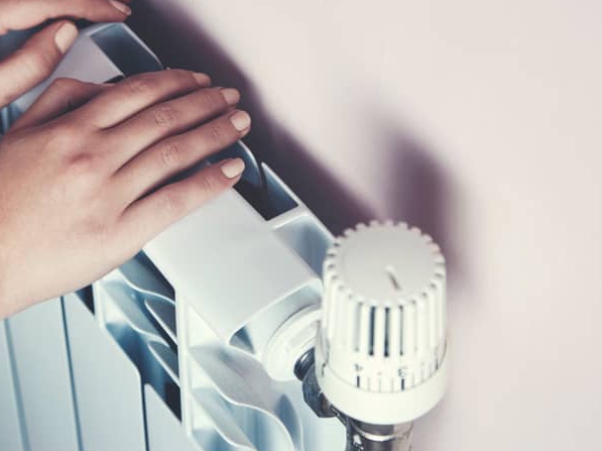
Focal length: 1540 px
[request] how long the ribbed valve cap located at (x=382, y=325) is?
[reply] ~76 mm.
[request] How wide is the ribbed valve cap located at (x=382, y=325) where the fingers would close on it?
[reply] ~46 mm.
[request] Depth to the ribbed valve cap located at (x=382, y=325), please.
[reply] ~570 mm.
